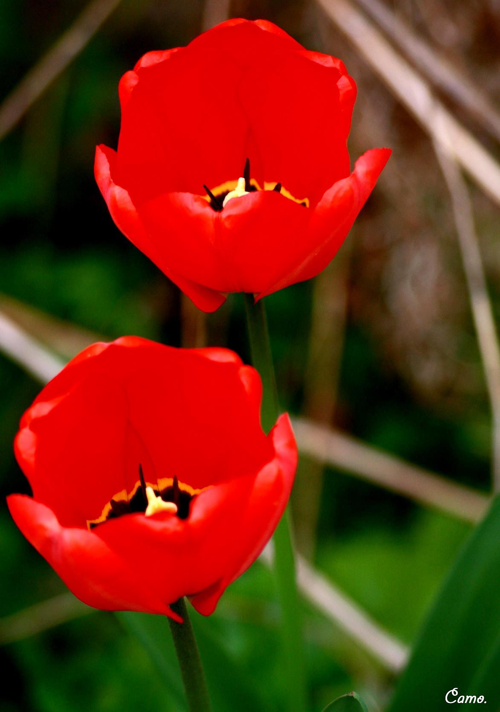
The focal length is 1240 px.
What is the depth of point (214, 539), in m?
0.26
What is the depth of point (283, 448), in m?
0.26
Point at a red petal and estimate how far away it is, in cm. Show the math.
Location: (258, 513)
Edge pixels: (208, 614), (288, 418)
Span in pixels = sqrt((288 - 208)**2 + (614 - 418)**2) = 212 px
Actual span ~ 4.5 cm
Distance = focal length * actual span / span in pixels = 1240 * 4.5 / 212 = 26.3 cm
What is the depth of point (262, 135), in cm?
33.4
